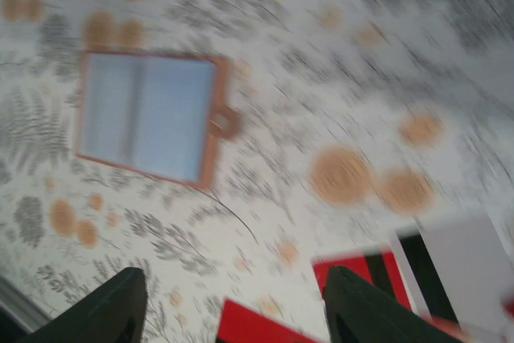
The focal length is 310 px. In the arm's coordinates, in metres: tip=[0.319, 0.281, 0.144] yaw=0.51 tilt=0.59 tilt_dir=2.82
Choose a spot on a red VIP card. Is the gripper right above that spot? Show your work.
Red VIP card: pixel (245, 328)
Spot straight below the gripper: (320, 218)
Gap right in the image: about -0.060 m
Gap up in the image: about -0.093 m
Image right, in the arm's axes = (cos(yaw), sin(yaw)) = (cos(0.51), sin(0.51)) = (0.873, 0.488)
Image up, in the arm's axes = (-sin(yaw), cos(yaw)) = (-0.488, 0.873)
Move = gap right * image right + gap up * image up = -0.060 * (0.873, 0.488) + (-0.093) * (-0.488, 0.873) = (-0.007, -0.110) m
Goal = tip + move = (0.319, 0.281) + (-0.007, -0.110) = (0.312, 0.171) m
Length of the move = sqrt((-0.007)^2 + (-0.110)^2) = 0.110 m
Lined up (within 0.02 m)? 0.110 >= 0.02, so no
